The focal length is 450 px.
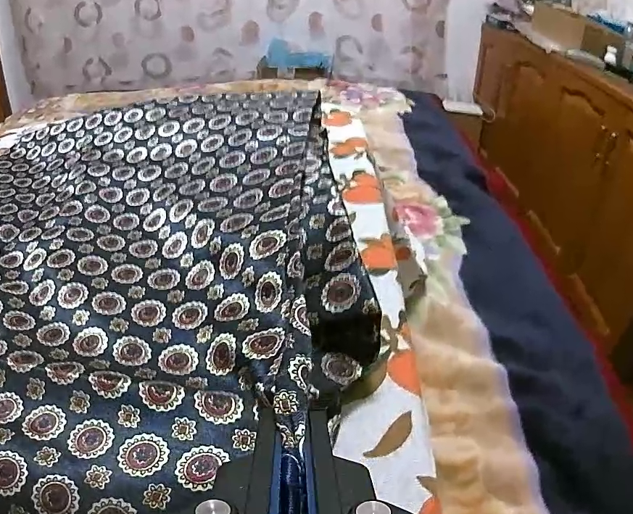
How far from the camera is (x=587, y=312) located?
1139 millimetres

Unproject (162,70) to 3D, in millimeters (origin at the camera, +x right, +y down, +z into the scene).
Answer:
(-699, -889, 1904)

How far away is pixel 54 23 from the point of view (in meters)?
1.698

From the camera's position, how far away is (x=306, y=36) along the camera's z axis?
72.78 inches

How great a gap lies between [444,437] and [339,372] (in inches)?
13.20

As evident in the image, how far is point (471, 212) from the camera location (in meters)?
0.797

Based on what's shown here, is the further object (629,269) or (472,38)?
(472,38)

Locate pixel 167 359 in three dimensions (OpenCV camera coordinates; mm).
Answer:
(-57, 38, 163)

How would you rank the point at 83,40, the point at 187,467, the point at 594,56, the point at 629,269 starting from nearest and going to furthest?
the point at 187,467
the point at 629,269
the point at 594,56
the point at 83,40

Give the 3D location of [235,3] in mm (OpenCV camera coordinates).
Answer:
(-335, -1132, 1754)

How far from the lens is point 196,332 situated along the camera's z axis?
0.570ft

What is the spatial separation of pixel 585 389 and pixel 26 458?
556 mm

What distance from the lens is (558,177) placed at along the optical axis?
131.0 centimetres

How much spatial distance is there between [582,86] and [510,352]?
1.055 m

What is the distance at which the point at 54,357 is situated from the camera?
0.161 meters

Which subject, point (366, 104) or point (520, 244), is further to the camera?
point (366, 104)

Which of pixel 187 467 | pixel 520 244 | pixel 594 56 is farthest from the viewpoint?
pixel 594 56

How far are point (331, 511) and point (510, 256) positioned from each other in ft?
2.271

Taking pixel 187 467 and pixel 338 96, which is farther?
pixel 338 96

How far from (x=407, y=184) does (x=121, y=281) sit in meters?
0.741

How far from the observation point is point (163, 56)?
6.118ft

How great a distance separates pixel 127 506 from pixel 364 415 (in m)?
0.081

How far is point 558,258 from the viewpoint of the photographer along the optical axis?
4.319ft
